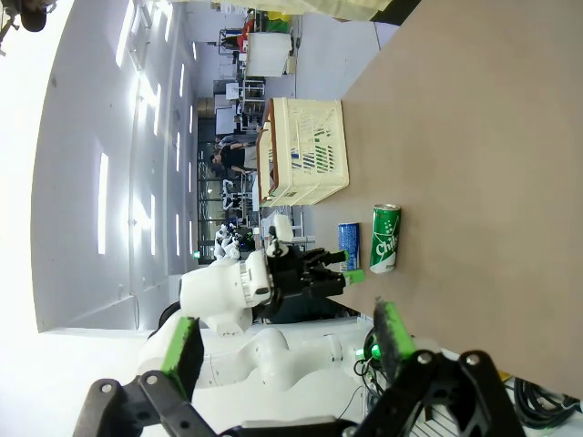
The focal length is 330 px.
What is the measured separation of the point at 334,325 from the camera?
181.4cm

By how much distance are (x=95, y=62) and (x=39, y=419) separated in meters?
3.158

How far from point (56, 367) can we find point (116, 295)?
1548 mm

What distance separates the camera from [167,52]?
15.005 ft

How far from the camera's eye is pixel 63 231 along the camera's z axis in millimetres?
2210

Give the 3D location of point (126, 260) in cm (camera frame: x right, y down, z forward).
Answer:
(-190.9, 42.0, 344.0)

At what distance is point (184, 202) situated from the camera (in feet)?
16.337

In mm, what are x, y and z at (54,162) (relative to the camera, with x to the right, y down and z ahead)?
(-1860, -484, 2066)

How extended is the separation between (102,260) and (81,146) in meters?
1.136

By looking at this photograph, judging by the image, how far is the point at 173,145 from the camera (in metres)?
4.840

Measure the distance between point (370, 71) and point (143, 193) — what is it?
392.1 cm

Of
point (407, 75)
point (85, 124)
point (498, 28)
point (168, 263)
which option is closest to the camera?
point (498, 28)

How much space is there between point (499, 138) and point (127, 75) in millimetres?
4154

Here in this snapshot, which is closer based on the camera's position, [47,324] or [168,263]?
[47,324]

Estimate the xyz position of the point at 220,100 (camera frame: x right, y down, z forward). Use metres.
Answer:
(-1.198, -2.082, 5.178)

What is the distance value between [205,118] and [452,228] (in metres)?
5.260

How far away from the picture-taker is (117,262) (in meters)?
3.192

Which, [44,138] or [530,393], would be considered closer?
[530,393]

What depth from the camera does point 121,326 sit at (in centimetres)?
311.9

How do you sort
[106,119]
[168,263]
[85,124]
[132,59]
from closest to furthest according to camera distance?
[85,124], [106,119], [132,59], [168,263]

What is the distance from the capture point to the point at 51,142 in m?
2.011

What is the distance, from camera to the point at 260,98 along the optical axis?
5338 mm
